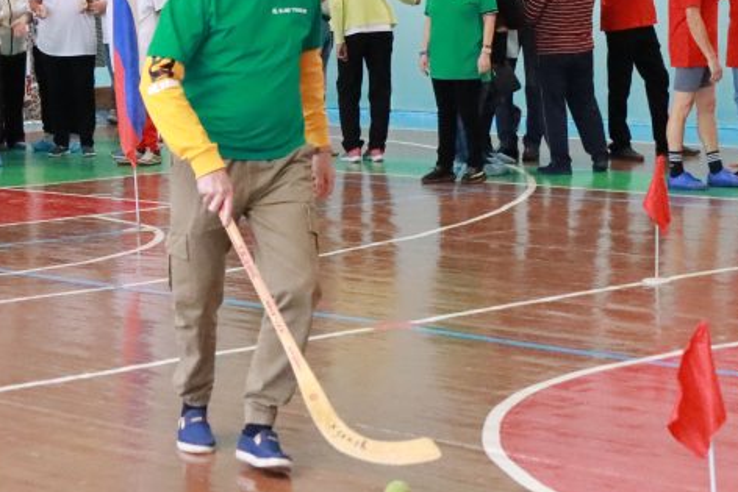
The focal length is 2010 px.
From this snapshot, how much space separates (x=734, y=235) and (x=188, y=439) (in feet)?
18.0

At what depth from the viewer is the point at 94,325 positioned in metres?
8.75

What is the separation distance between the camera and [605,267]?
33.2 ft

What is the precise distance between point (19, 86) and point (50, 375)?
989cm

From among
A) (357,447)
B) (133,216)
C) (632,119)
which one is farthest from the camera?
(632,119)

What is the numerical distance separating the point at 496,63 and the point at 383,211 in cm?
232

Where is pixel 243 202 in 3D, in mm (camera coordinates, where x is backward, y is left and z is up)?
(-6162, 386, 134)

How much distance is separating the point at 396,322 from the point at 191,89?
2.77 meters

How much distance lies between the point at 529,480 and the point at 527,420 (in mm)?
782

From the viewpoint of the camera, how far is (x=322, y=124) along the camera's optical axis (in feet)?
21.0

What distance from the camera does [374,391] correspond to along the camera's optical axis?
7277 millimetres

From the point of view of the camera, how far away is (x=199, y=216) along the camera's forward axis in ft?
20.1

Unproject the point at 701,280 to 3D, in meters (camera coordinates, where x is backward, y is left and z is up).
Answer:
(-9.65, -1.57, -0.16)

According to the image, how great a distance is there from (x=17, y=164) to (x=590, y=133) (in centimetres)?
485

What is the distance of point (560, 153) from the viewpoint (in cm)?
1429

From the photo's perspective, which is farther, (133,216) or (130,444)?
(133,216)

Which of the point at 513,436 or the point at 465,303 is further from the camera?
the point at 465,303

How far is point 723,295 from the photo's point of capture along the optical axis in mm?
9203

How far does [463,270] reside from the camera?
1011 centimetres

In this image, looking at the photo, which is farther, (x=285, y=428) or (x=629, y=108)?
(x=629, y=108)

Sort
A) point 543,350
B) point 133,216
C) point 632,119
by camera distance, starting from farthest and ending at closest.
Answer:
point 632,119 → point 133,216 → point 543,350

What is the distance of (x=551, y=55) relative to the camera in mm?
14151

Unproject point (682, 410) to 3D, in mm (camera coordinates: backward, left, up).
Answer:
(-5223, -799, -419)
